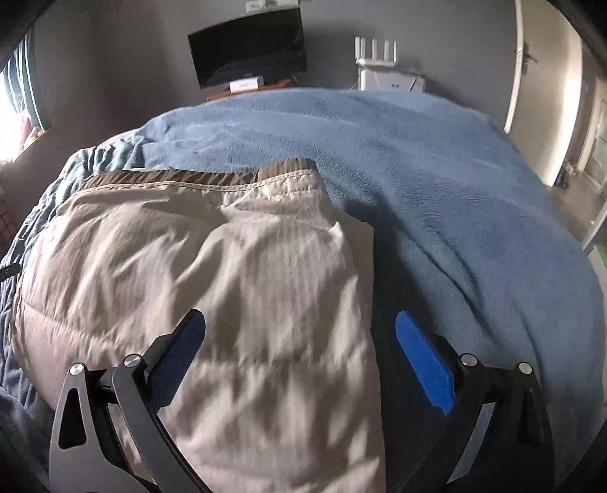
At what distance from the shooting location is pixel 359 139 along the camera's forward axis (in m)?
0.305

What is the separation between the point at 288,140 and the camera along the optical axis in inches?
13.30

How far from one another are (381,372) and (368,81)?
1.349m

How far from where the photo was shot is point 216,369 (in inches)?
4.48

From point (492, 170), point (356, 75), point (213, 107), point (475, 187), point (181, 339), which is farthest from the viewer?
point (356, 75)

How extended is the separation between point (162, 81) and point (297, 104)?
64.64 inches

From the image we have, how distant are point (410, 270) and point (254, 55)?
145.3 cm

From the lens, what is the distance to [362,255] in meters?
0.184

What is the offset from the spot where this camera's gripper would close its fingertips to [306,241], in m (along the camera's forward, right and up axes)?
(0.042, 0.002, 0.042)

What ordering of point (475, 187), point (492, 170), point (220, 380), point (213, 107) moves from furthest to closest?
1. point (213, 107)
2. point (492, 170)
3. point (475, 187)
4. point (220, 380)

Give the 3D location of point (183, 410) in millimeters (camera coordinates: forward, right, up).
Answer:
(97, -68, -93)

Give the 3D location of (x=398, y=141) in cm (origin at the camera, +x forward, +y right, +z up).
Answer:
(30.2, 14.3, 15.8)

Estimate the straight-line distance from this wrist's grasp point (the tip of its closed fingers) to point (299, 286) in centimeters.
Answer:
2.1

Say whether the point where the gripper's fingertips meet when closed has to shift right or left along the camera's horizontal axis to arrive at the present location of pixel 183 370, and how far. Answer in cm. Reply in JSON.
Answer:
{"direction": "left", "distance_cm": 5.1}

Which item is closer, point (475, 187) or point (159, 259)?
point (159, 259)

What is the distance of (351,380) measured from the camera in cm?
11.4

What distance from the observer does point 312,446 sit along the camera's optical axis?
0.089 metres

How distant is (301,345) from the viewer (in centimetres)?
12.3

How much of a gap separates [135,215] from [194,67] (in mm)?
1690

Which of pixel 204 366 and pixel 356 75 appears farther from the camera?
pixel 356 75

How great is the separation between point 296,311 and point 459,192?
206mm

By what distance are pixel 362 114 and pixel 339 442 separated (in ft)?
1.460

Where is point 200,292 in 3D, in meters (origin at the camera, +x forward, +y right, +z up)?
(0.138, -0.065, -0.028)

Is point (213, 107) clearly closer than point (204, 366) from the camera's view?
No

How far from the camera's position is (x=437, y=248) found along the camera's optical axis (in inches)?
7.58

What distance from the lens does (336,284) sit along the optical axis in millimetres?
151

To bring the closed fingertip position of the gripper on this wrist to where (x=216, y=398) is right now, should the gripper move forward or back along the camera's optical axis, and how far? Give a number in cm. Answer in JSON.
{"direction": "back", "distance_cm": 2.5}
